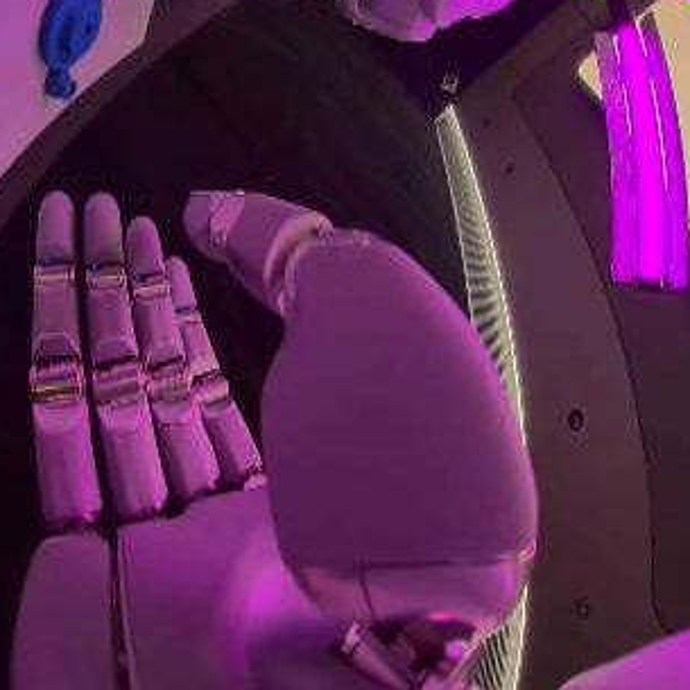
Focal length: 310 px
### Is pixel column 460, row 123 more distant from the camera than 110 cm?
Yes.

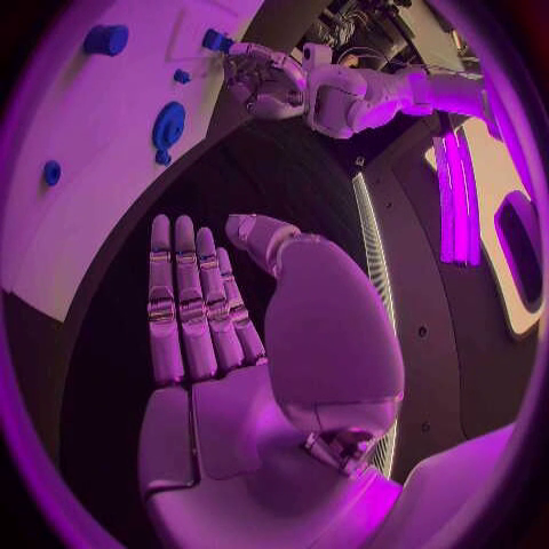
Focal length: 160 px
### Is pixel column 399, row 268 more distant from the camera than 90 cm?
Yes.

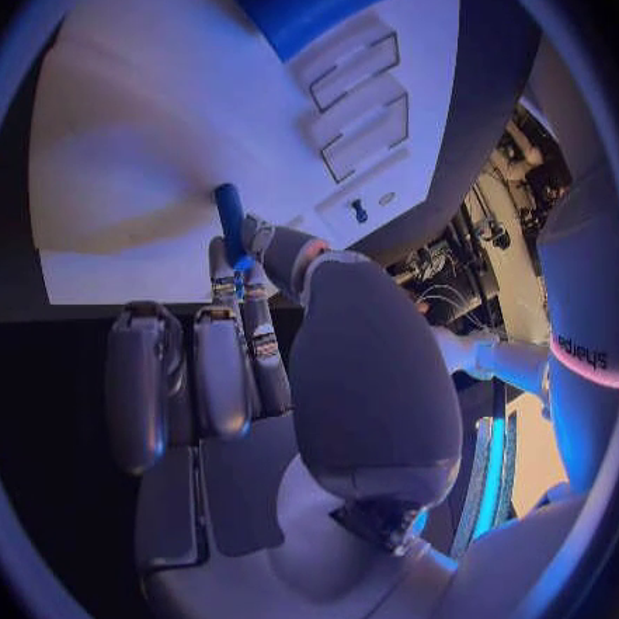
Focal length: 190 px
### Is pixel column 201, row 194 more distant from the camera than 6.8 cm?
Yes.

